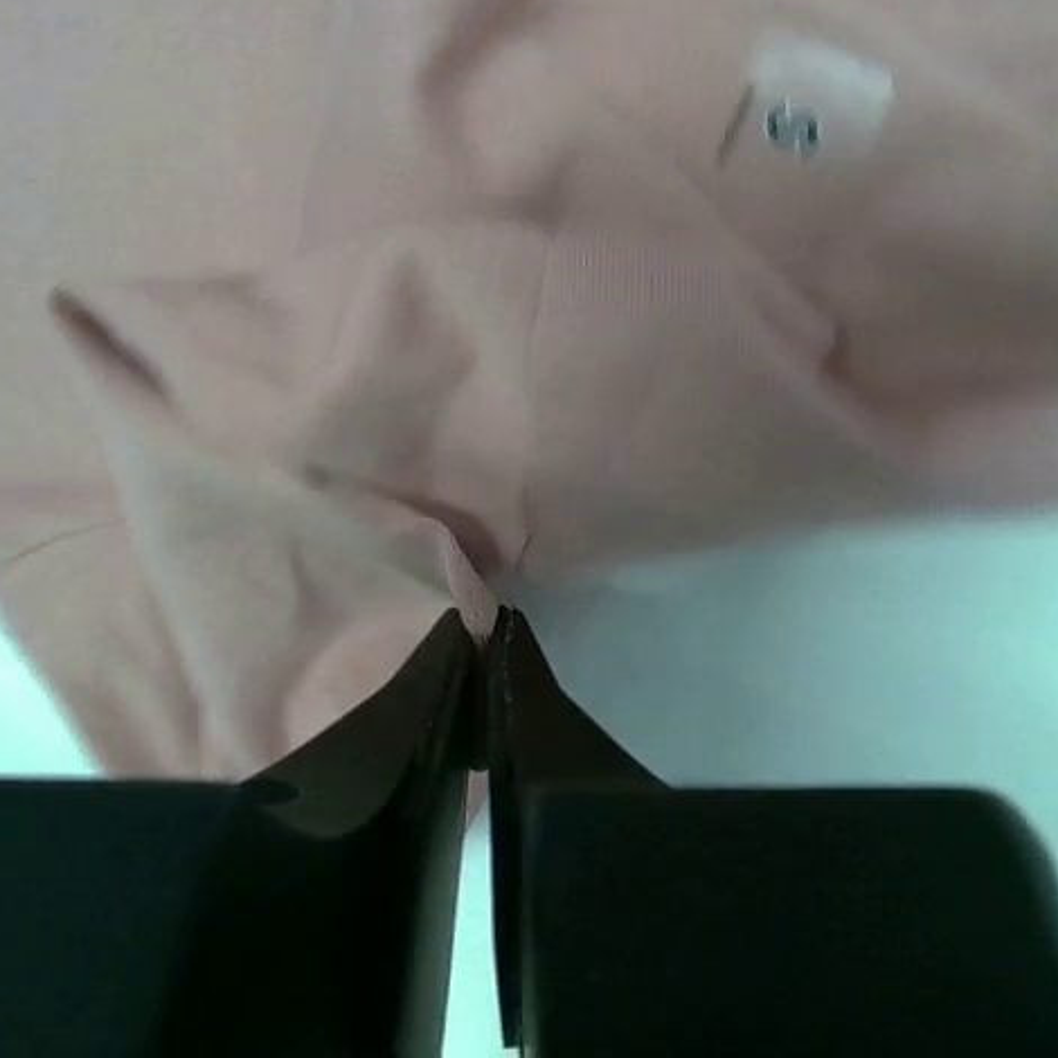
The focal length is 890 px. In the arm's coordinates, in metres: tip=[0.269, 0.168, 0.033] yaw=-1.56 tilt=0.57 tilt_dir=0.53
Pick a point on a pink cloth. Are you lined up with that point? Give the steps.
Pink cloth: pixel (478, 568)
Going straight down, the gripper lands at: (518, 584)
Gap right in the picture ≈ -0.007 m
Gap up in the picture ≈ 0.004 m
Picture right, in the arm's axes = (cos(yaw), sin(yaw)) = (cos(-1.56), sin(-1.56)) = (0.011, -1.000)
Picture up, in the arm's axes = (-sin(yaw), cos(yaw)) = (1.000, 0.011)
Move = gap right × picture right + gap up × picture up = -0.007 × (0.011, -1.000) + 0.004 × (1.000, 0.011) = (0.004, 0.007) m
New position = tip + move = (0.269, 0.168) + (0.004, 0.007) = (0.273, 0.175) m
Distance to move = √(0.004² + 0.007²) = 0.008 m
Lined up (within 0.02 m)? 0.008 < 0.02, so yes
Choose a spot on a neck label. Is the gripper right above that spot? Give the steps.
Neck label: pixel (811, 91)
Going straight down, the gripper lands at: (518, 584)
Gap right in the picture ≈ 0.043 m
Gap up in the picture ≈ 0.084 m
Picture right, in the arm's axes = (cos(yaw), sin(yaw)) = (cos(-1.56), sin(-1.56)) = (0.011, -1.000)
Picture up, in the arm's axes = (-sin(yaw), cos(yaw)) = (1.000, 0.011)
Move = gap right × picture right + gap up × picture up = 0.043 × (0.011, -1.000) + 0.084 × (1.000, 0.011) = (0.084, -0.042) m
New position = tip + move = (0.269, 0.168) + (0.084, -0.042) = (0.353, 0.126) m
Distance to move = √(0.084² + (-0.042)²) = 0.094 m
Lined up (within 0.02 m)? 0.094 ≥ 0.02, so no
